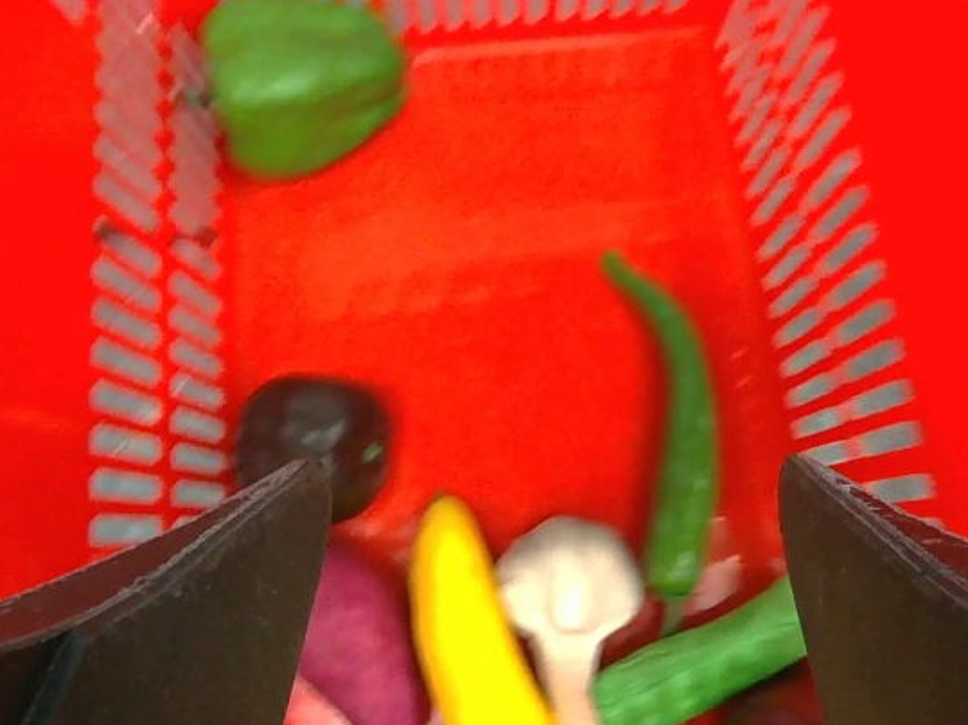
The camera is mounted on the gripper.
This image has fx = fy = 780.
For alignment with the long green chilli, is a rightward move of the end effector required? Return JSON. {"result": true}
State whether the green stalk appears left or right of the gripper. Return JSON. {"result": "right"}
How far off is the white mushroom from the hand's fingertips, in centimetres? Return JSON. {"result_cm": 18.7}
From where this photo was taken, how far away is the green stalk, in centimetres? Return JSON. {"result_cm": 31.2}
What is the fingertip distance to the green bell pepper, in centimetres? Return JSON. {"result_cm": 26.0}
